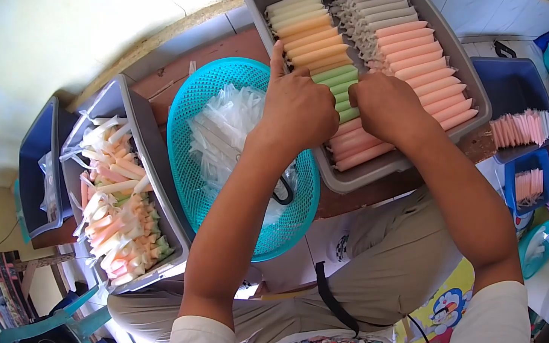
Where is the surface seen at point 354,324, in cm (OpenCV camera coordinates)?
(14.5, 30.2, 35.7)

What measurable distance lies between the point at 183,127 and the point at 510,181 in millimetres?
1035

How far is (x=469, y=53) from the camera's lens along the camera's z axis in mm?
589

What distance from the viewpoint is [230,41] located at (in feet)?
1.459

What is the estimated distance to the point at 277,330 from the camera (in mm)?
389

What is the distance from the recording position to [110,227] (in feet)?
1.156

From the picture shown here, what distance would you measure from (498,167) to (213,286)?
3.233ft

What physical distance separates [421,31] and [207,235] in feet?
1.494

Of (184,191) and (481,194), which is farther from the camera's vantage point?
(184,191)

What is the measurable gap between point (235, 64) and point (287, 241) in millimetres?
286

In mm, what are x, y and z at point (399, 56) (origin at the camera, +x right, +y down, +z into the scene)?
(197, -185, 298)

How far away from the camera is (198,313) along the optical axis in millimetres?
240

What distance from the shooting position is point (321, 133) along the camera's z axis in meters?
0.256

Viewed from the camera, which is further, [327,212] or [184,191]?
[327,212]

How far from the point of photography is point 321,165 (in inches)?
11.52

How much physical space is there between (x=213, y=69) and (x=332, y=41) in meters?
0.215

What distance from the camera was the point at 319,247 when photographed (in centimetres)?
70.4

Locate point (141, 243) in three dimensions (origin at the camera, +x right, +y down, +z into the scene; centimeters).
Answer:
(-27.6, 14.8, 40.2)

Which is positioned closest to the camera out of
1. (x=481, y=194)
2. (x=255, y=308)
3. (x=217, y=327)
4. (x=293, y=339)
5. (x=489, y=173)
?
(x=481, y=194)

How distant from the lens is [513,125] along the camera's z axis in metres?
0.486

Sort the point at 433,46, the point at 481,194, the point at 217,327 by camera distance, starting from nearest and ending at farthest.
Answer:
1. the point at 481,194
2. the point at 217,327
3. the point at 433,46

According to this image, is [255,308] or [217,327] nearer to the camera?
[217,327]

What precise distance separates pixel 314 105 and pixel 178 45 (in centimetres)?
40.5
